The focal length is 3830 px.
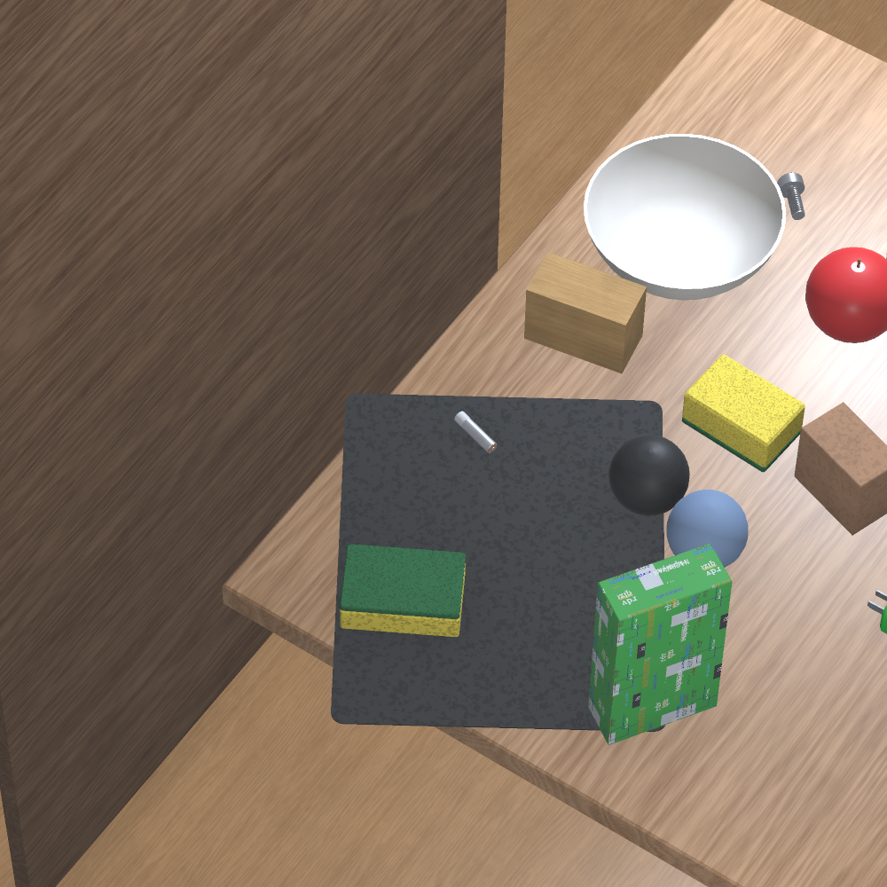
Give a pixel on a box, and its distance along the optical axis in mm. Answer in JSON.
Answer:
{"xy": [843, 467], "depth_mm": 3113}

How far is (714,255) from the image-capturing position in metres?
3.328

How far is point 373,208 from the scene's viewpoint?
3721mm

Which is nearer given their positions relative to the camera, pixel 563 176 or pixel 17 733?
pixel 17 733

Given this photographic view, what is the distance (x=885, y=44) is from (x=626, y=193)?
128.2cm

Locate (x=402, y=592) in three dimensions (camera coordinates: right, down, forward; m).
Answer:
(-0.033, 0.120, 3.078)

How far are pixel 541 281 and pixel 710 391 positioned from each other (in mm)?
171

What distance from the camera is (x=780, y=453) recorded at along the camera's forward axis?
3201 millimetres

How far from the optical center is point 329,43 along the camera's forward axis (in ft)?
11.318

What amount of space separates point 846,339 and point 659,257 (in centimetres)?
18.8

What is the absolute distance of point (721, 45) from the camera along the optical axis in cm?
348.0

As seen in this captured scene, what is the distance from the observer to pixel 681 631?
115.74 inches

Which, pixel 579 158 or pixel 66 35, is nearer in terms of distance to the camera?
pixel 66 35

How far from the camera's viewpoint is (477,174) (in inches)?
154.10

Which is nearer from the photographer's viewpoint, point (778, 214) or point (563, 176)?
point (778, 214)

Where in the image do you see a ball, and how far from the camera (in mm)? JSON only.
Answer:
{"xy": [648, 474], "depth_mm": 3116}

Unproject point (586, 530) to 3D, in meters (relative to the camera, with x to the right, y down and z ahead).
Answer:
(0.118, 0.072, 3.156)

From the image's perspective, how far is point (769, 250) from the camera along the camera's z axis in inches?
129.08

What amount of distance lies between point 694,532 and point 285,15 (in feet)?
2.021
